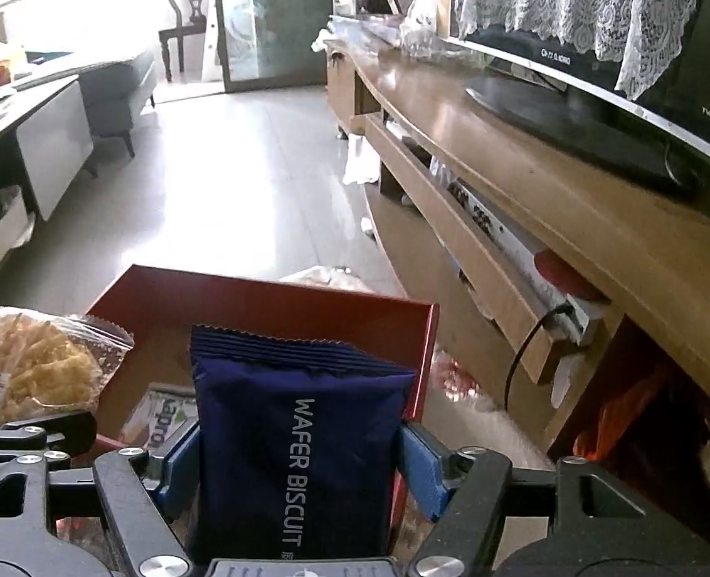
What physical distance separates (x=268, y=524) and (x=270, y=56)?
9.171 ft

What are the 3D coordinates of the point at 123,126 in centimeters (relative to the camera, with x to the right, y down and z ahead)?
(-84.1, -62.1, 151.7)

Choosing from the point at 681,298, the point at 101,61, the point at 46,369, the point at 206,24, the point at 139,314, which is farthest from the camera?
the point at 206,24

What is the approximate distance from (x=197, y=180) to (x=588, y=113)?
1.153 m

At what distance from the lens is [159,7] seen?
2.870 metres

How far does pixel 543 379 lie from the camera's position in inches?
15.65

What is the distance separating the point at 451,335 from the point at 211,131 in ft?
5.191

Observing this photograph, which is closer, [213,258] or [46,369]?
[46,369]

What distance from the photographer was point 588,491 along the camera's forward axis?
0.256 ft

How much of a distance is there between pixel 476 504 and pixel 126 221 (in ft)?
4.337

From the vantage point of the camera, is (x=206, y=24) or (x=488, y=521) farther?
(x=206, y=24)

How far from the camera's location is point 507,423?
346 mm

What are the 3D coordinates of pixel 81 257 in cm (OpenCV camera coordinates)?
(-68.9, -9.0, 104.3)

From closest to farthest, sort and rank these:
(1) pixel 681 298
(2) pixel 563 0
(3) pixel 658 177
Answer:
(1) pixel 681 298, (3) pixel 658 177, (2) pixel 563 0

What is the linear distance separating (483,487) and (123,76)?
5.839ft

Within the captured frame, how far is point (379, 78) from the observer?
871mm

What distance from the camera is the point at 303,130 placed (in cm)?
182.0

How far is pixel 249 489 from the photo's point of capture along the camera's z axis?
0.116 m

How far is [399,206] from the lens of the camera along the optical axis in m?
0.964

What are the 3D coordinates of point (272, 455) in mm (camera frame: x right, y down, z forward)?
(-22, 46, 121)

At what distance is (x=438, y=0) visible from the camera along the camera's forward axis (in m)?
0.918

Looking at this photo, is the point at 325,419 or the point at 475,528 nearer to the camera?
the point at 475,528

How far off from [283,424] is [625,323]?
338mm
